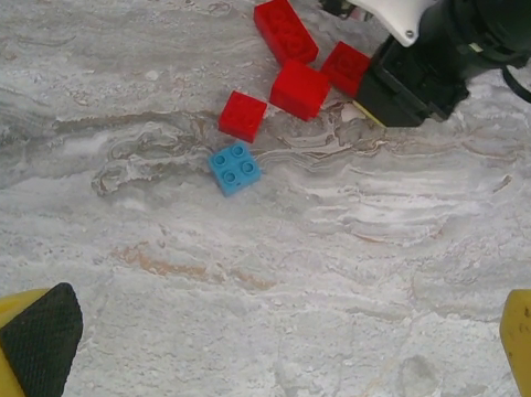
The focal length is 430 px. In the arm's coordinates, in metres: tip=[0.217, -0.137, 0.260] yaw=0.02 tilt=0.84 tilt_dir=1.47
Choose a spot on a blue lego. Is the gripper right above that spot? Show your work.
Blue lego: at (234, 167)
Where the gripper would land: (243, 323)
Error right in the picture ≈ -0.012 m
Error up in the picture ≈ 0.115 m
Picture right, in the arm's axes = (cos(yaw), sin(yaw)) = (cos(0.02), sin(0.02)) = (1.000, 0.020)
Picture up, in the arm's axes = (-sin(yaw), cos(yaw)) = (-0.020, 1.000)
Move = error right * picture right + error up * picture up = -0.012 * (1.000, 0.020) + 0.115 * (-0.020, 1.000) = (-0.014, 0.115) m
New position = tip + move = (0.217, -0.137) + (-0.014, 0.115) = (0.203, -0.022) m
Length of the move = sqrt((-0.014)^2 + 0.115^2) = 0.116 m
Lined up (within 0.02 m)? 0.116 >= 0.02, so no
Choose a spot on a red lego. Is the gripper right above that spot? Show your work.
Red lego: at (288, 39)
Where the gripper would land: (243, 323)
Error right in the picture ≈ 0.031 m
Error up in the picture ≈ 0.234 m
Picture right, in the arm's axes = (cos(yaw), sin(yaw)) = (cos(0.02), sin(0.02)) = (1.000, 0.020)
Picture up, in the arm's axes = (-sin(yaw), cos(yaw)) = (-0.020, 1.000)
Move = error right * picture right + error up * picture up = 0.031 * (1.000, 0.020) + 0.234 * (-0.020, 1.000) = (0.026, 0.235) m
New position = tip + move = (0.217, -0.137) + (0.026, 0.235) = (0.243, 0.098) m
Length of the move = sqrt(0.026^2 + 0.235^2) = 0.236 m
Lined up (within 0.02 m)? 0.236 >= 0.02, so no
